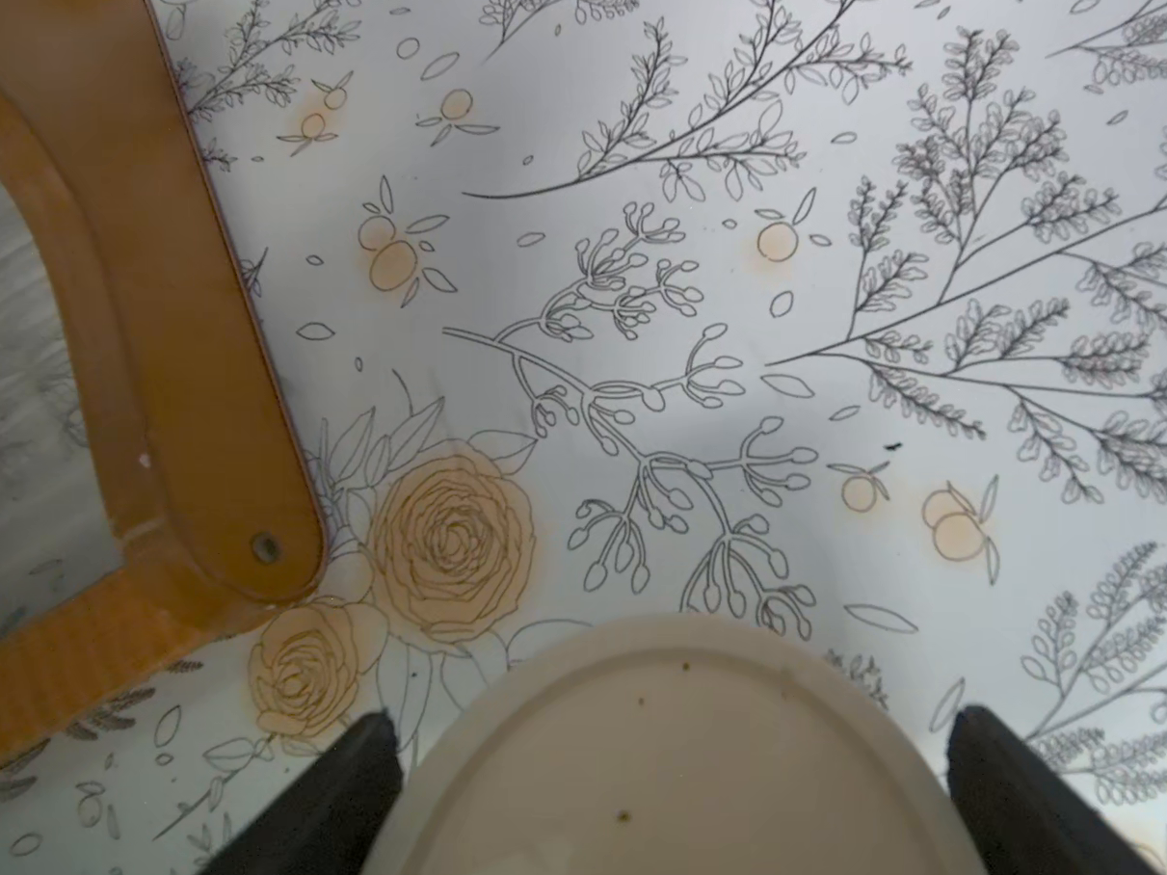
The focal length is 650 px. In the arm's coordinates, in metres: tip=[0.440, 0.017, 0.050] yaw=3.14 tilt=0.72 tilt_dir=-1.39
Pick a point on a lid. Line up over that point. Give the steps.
Lid: at (662, 835)
Going straight down, the gripper lands at: (670, 747)
Gap right in the image ≈ 0.002 m
Gap up in the image ≈ -0.004 m
Image right, in the arm's axes = (cos(yaw), sin(yaw)) = (cos(3.14), sin(3.14)) = (-1.000, 0.002)
Image up, in the arm's axes = (-sin(yaw), cos(yaw)) = (-0.002, -1.000)
Move = gap right * image right + gap up * image up = 0.002 * (-1.000, 0.002) + (-0.004) * (-0.002, -1.000) = (-0.002, 0.004) m
Goal = tip + move = (0.440, 0.017) + (-0.002, 0.004) = (0.438, 0.021) m
Length of the move = sqrt((-0.002)^2 + 0.004^2) = 0.004 m
Lined up before the move (within 0.02 m)? 0.004 < 0.02, so yes
